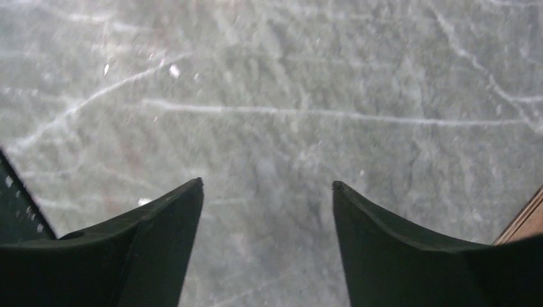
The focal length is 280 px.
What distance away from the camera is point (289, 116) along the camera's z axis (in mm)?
221

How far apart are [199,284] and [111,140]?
0.144 metres

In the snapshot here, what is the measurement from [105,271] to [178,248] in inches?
1.93

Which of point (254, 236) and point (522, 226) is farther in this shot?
point (522, 226)

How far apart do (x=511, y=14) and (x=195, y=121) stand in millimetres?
271

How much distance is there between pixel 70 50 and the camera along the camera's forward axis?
0.187 meters

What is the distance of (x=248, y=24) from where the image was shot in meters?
0.200

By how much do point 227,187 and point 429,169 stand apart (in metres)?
0.181

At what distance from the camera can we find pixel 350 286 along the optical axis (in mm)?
111

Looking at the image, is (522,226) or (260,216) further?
(522,226)

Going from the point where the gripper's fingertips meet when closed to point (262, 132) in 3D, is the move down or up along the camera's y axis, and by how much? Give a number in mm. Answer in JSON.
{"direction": "up", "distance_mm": 35}

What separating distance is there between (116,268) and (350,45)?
0.206 meters

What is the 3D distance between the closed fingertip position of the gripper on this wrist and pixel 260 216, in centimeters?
9.7

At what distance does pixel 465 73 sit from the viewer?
0.233 meters

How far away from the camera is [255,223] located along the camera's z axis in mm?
240

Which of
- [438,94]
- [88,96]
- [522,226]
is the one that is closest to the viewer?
[88,96]

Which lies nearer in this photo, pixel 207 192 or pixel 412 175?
pixel 207 192

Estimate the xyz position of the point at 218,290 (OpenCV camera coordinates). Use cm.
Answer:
(-5.3, 12.5, 25.1)

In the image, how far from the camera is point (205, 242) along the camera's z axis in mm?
237

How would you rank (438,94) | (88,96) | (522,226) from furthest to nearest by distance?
(522,226), (438,94), (88,96)

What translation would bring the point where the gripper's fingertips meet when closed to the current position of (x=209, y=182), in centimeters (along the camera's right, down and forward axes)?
(-4.8, 0.6, 7.5)

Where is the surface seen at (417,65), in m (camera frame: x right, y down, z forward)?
(0.115, -0.071, 0.225)

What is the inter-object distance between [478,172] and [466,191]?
0.021 metres

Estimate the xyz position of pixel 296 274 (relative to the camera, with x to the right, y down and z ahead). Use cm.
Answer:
(1.9, 11.4, 25.9)

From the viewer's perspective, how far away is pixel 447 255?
47 mm

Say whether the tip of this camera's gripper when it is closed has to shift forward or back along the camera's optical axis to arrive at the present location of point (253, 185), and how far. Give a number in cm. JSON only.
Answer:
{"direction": "forward", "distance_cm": 8.1}

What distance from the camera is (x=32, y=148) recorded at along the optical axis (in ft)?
0.652
